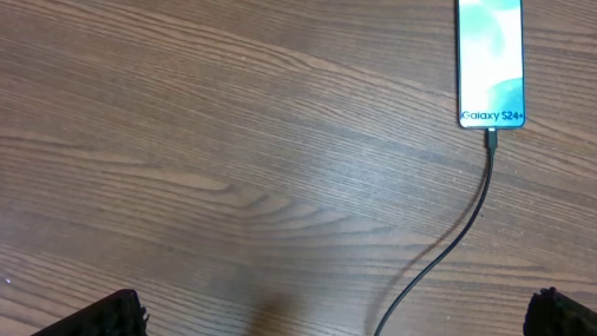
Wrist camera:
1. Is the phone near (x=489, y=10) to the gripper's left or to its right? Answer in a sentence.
Aligning the TCP with the phone near (x=489, y=10) requires a shift to the right.
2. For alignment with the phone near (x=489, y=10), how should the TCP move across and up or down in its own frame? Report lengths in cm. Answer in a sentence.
The sideways and vertical offset from the gripper's axis to the phone near (x=489, y=10) is 18.0 cm to the right and 5.3 cm up.
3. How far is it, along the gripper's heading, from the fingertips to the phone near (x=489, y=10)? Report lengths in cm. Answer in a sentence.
The gripper's remaining advance to be level with the phone near (x=489, y=10) is 39.7 cm.
